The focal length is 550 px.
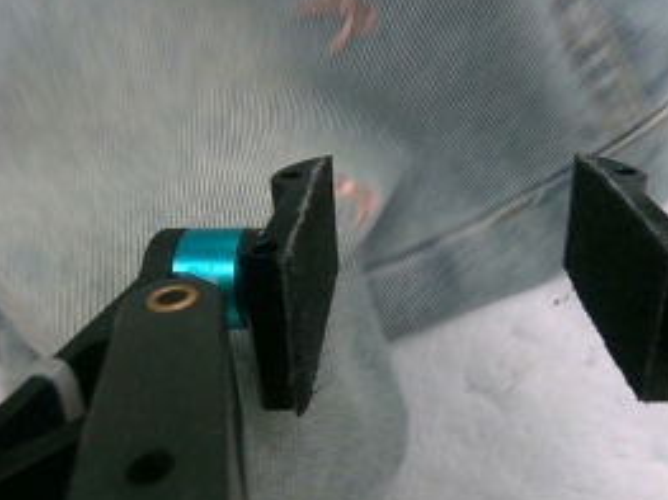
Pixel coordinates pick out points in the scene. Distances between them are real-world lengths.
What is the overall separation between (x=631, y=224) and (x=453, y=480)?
3.09 inches

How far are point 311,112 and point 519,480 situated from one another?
10.4 cm

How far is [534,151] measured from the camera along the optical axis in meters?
0.136

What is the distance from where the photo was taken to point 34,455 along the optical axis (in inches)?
2.51

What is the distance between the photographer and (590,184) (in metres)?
0.090

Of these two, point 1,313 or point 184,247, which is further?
point 1,313

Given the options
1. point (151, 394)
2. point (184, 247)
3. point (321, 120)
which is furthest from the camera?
point (321, 120)

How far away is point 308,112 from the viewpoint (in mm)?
146

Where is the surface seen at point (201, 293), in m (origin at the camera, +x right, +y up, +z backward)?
(-0.017, -0.006, -0.076)

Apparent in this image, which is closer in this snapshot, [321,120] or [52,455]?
[52,455]

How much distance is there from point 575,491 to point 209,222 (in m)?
0.108

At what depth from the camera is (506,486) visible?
0.125m

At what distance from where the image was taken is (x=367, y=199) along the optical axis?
141mm

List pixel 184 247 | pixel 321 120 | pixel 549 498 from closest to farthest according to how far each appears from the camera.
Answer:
pixel 184 247 → pixel 549 498 → pixel 321 120

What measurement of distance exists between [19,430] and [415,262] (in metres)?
0.089

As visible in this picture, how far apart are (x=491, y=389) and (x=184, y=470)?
104 mm

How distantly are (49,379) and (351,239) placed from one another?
82 millimetres

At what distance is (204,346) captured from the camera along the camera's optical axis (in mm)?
66

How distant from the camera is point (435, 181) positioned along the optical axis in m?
0.139

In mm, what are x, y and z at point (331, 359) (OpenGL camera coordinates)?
(0, -25, -132)

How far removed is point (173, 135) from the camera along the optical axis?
5.80 inches

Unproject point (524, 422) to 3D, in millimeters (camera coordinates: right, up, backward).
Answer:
(47, -42, -132)

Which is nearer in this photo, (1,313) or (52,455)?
(52,455)
